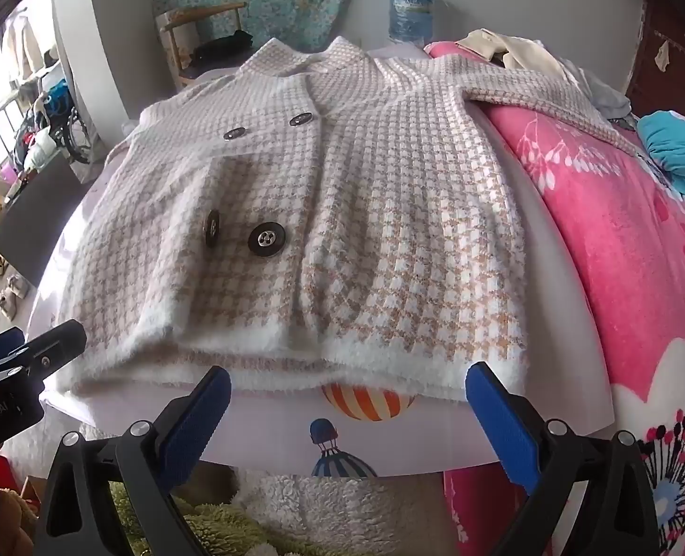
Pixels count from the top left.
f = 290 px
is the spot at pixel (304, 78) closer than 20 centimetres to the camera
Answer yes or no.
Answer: No
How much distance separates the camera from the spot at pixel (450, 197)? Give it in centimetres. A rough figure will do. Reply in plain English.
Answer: The spot at pixel (450, 197) sits 22 centimetres from the camera.
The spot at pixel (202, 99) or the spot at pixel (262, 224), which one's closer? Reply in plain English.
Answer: Checking the spot at pixel (262, 224) against the spot at pixel (202, 99), the one with less depth is the spot at pixel (262, 224).
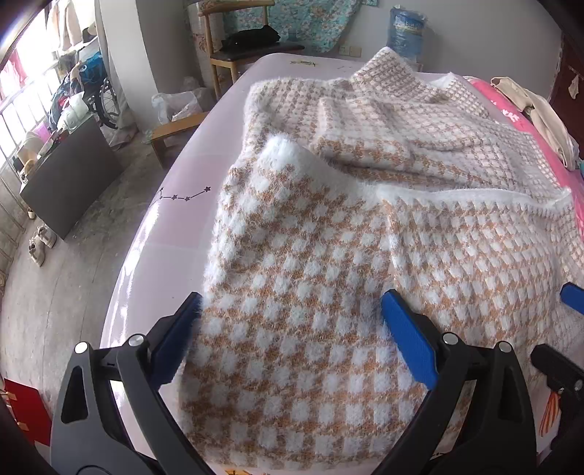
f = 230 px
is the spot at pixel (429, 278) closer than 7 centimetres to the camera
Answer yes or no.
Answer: No
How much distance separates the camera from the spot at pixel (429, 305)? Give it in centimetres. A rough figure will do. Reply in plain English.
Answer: The spot at pixel (429, 305) sits 10 centimetres from the camera.
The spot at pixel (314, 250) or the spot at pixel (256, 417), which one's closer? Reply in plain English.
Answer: Checking the spot at pixel (256, 417) against the spot at pixel (314, 250), the one with less depth is the spot at pixel (256, 417).
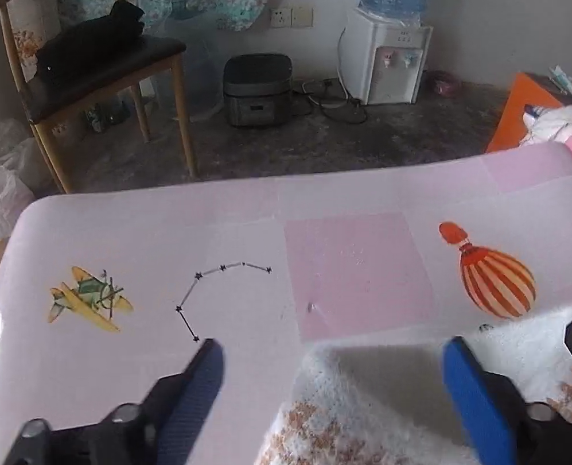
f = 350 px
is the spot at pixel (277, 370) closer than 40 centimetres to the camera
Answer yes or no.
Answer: Yes
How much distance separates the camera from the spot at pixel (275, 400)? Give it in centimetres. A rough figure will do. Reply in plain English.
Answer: The spot at pixel (275, 400) sits 18 centimetres from the camera.
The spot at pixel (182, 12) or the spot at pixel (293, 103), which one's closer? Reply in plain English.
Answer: Checking the spot at pixel (293, 103) against the spot at pixel (182, 12), the one with less depth is the spot at pixel (182, 12).
